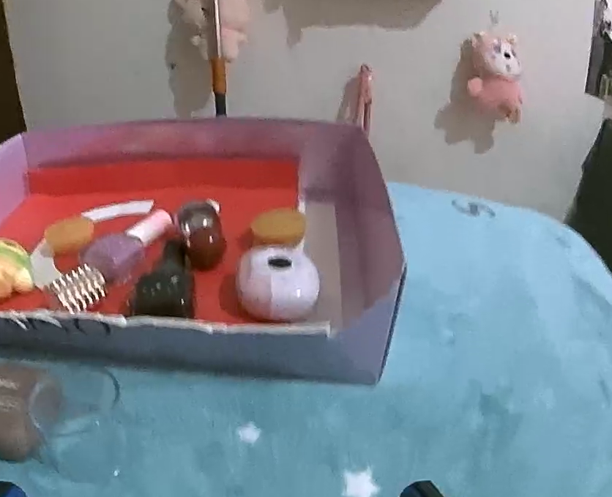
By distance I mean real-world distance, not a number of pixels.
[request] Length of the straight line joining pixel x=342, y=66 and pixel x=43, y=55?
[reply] 0.898 m
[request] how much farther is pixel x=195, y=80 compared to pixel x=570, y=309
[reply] 0.937 m
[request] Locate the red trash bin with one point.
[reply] This image doesn't seem to have a red trash bin in it.
